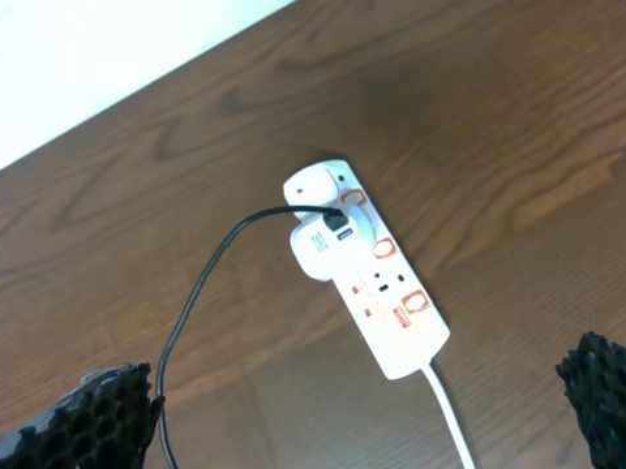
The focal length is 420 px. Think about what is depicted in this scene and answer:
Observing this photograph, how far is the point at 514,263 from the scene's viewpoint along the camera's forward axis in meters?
0.369

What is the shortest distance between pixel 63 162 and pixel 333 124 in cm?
32.0

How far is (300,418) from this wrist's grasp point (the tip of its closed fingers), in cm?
31.0

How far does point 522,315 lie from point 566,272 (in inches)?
2.15

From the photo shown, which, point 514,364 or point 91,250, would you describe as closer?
point 514,364

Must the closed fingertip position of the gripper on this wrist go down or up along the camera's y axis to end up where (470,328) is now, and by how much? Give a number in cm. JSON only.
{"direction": "down", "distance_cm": 4.9}

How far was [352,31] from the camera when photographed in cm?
46.2

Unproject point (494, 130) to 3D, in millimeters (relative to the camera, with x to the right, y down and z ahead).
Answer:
(179, -102, 401)

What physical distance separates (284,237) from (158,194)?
153mm

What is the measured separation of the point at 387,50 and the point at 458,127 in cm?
11.7

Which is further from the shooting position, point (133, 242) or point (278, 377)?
point (133, 242)

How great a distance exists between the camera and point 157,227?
459 mm

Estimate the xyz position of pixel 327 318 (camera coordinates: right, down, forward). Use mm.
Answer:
(15, 78, 392)

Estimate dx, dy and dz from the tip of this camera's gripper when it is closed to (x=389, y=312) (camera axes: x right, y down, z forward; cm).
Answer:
(5.9, 3.2, 26.2)

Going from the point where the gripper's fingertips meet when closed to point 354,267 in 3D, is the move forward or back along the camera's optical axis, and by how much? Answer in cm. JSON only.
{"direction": "forward", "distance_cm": 27.3}

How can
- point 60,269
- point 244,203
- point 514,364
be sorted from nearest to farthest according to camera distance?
1. point 514,364
2. point 244,203
3. point 60,269

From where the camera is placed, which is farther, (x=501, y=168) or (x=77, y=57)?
(x=77, y=57)

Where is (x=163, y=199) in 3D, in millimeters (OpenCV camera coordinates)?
(-159, -37, 465)

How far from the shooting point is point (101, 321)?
44.7 cm

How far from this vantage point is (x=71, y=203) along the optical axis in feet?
1.613

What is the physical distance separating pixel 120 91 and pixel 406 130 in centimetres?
33.6

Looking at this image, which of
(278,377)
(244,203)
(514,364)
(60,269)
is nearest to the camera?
(514,364)

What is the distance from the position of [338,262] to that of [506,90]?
246 millimetres

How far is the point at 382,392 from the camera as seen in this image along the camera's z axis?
36.5 centimetres

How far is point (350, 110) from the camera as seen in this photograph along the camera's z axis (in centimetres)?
44.0

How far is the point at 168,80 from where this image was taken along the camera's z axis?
0.504m

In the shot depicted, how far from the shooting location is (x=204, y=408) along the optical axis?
15.73 inches
